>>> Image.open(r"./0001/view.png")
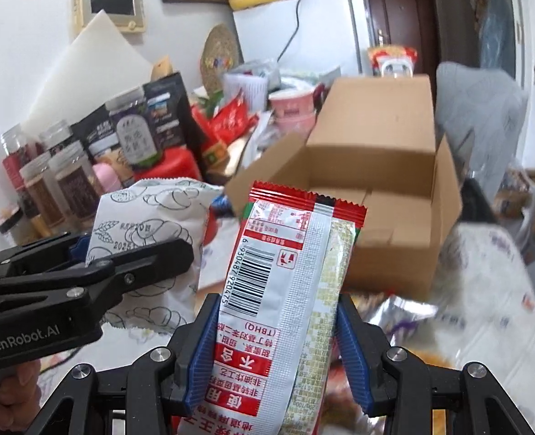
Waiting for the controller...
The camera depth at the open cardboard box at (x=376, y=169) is 45.2 centimeters.
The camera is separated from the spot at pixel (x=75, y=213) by 34.6 centimeters.
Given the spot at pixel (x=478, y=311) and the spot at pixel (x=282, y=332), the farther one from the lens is the spot at pixel (x=478, y=311).
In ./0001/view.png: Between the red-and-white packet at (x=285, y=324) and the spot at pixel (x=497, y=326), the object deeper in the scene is the spot at pixel (x=497, y=326).
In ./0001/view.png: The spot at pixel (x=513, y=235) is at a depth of 109.7 centimeters.
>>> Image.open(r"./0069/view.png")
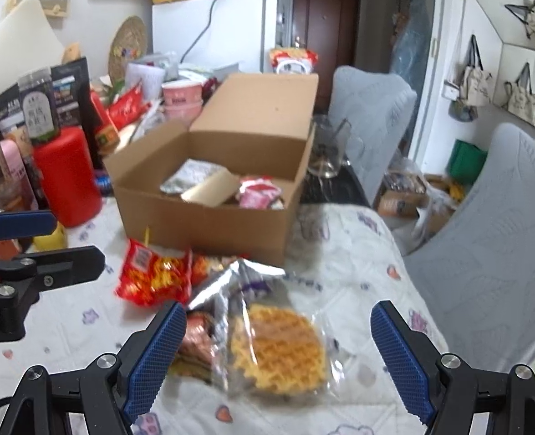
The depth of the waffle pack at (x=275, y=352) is 21.0 centimeters.
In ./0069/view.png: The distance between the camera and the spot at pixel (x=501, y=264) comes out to 40.5 centimeters.
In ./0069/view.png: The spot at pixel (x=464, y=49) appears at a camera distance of 131.5 centimeters.
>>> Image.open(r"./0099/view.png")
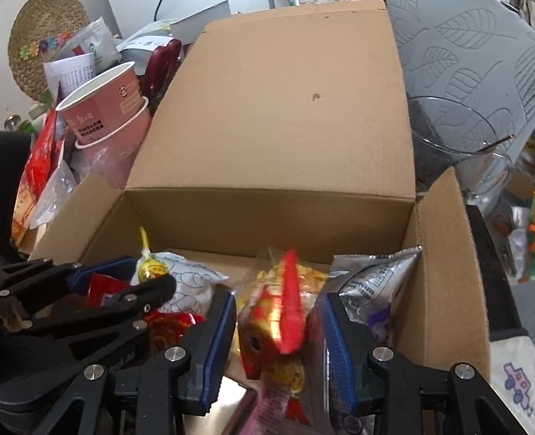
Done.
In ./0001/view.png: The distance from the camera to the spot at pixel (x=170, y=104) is 45.4 centimeters.
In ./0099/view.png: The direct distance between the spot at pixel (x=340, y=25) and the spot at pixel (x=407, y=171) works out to 17.4 centimeters.
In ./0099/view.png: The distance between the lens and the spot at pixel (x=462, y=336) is 8.0 centimeters.
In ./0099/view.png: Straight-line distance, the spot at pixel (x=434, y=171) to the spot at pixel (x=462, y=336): 12.5 centimeters.
